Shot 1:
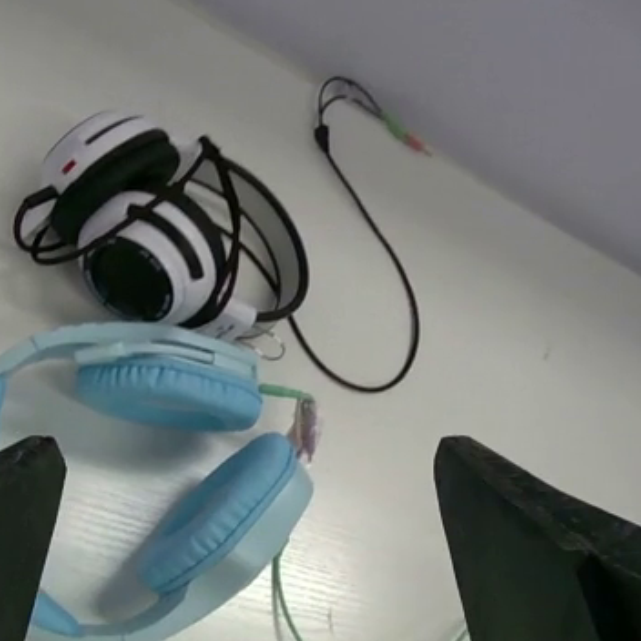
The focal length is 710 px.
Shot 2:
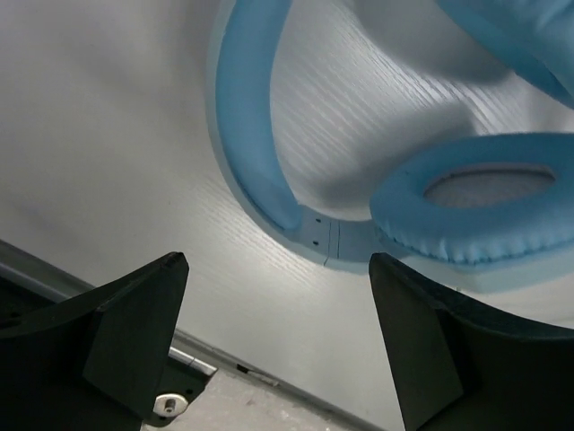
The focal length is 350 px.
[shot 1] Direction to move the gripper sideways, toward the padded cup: left.
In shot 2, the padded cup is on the right.
